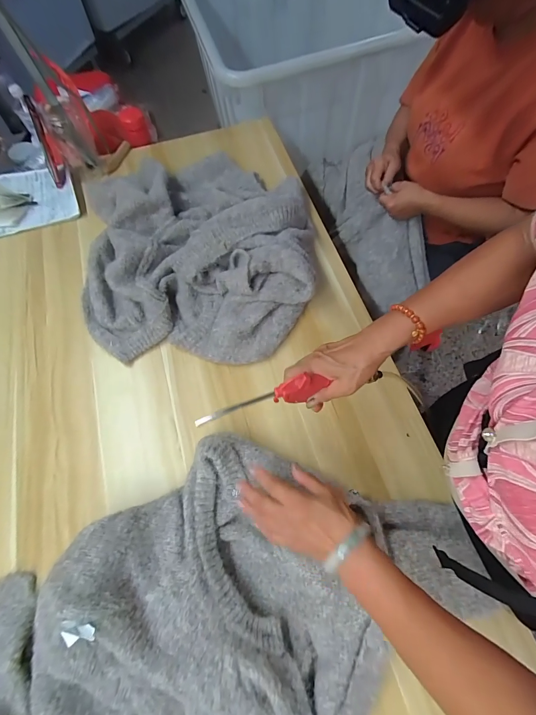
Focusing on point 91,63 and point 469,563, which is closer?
point 469,563

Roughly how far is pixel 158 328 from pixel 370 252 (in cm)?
51.8

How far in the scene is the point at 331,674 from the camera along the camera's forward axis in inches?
15.25

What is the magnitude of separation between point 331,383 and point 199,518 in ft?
0.91

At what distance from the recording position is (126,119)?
77.3 centimetres

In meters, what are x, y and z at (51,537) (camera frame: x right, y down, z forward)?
(-0.339, 0.281, 0.494)

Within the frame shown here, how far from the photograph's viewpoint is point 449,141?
62.5 centimetres

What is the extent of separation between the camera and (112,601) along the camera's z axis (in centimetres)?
37.6

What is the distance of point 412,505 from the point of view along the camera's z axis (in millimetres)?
487

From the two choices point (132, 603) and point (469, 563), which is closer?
point (132, 603)

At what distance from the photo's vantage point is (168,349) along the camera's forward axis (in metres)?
0.60

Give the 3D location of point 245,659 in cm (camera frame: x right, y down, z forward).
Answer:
(-2.7, 36.3, 37.9)

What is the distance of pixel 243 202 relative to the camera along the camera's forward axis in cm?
63.1

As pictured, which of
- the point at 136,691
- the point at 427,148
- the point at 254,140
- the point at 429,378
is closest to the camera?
the point at 136,691

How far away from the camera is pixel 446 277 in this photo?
1.219 feet

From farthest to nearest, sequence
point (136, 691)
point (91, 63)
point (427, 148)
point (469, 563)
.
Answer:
point (91, 63) → point (427, 148) → point (469, 563) → point (136, 691)

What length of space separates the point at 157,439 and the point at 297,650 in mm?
361

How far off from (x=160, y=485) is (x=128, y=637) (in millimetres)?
191

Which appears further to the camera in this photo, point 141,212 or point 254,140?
point 254,140

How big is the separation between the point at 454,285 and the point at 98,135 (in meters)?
0.85

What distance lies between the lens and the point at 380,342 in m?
0.38

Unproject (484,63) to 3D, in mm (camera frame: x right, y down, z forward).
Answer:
(378, -515, 551)

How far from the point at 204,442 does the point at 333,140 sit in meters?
1.10
